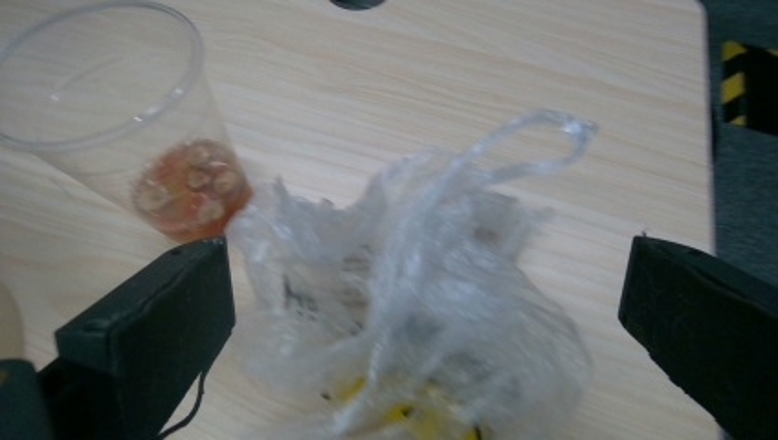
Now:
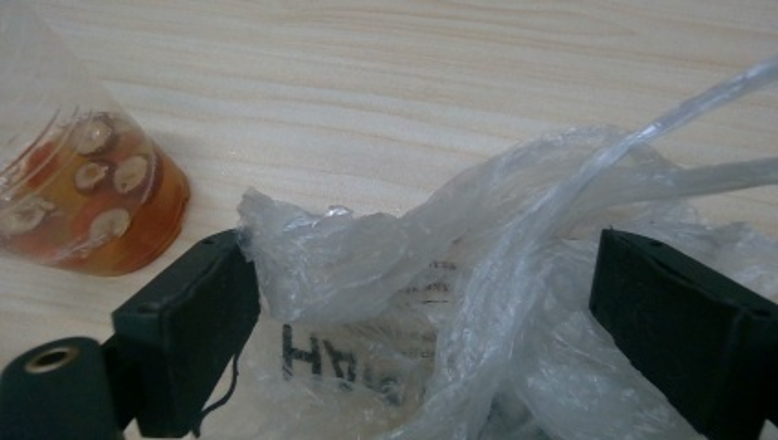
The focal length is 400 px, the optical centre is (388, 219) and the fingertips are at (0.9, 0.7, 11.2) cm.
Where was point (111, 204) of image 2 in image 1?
[211, 199]
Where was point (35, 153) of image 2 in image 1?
[162, 159]
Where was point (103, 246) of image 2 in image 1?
[206, 224]
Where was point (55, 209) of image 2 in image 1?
[174, 198]
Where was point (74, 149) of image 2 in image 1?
[186, 161]
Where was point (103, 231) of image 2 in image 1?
[206, 216]
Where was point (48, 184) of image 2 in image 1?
[169, 181]
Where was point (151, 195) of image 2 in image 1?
[238, 196]
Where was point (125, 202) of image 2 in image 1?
[221, 199]
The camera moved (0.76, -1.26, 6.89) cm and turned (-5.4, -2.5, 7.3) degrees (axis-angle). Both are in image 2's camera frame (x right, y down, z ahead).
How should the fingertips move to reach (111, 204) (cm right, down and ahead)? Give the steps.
Same point in image 1: (211, 199)
Lens distortion: small
Without the rotation = (211, 199) rotated by (5.4, 2.5, -7.3) degrees = (227, 183)
Disparity in x = 227 - 111 = 116 px
Pixels from centre = 227 - 388 = -161 px
Depth = (focal length × move right - pixels from centre × move ahead) / disparity = (400 × 0.76 - (-161) × 6.89) / 116 = (304 - (-1109.29)) / 116 = 1413.29 / 116 = 12.2 cm
Right of the camera = (x - centre x) × depth / focal length = (111 - 388) × 12.2 / 400 = -8.4 cm
Down from the camera = (y - centre y) × depth / focal length = (204 - 219) × 12.2 / 400 = -0.5 cm
From the fingertips = (right, down, depth) - fingertips = (-8.4, -0.5, 12.2) - (0.9, 0.7, 11.2) = (-9.3, -1.2, 1.0) cm
Would closing now pinch that exact spot? no
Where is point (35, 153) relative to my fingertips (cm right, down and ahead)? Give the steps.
Same point in image 1: (162, 159)
Lens distortion: small
Without the rotation = (162, 159) rotated by (5.4, 2.5, -7.3) degrees = (173, 150)
Disparity in x = 173 - 35 = 138 px
Pixels from centre = 173 - 388 = -215 px
Depth = (focal length × move right - pixels from centre × move ahead) / disparity = (400 × 0.76 - (-215) × 6.89) / 138 = (304 - (-1481.35)) / 138 = 1785.35 / 138 = 12.9 cm
Right of the camera = (x - centre x) × depth / focal length = (35 - 388) × 12.9 / 400 = -11.4 cm
Down from the camera = (y - centre y) × depth / focal length = (153 - 219) × 12.9 / 400 = -2.1 cm
From the fingertips = (right, down, depth) - fingertips = (-11.4, -2.1, 12.9) - (0.9, 0.7, 11.2) = (-12.3, -2.8, 1.7) cm
Would closing now pinch that exact spot? no
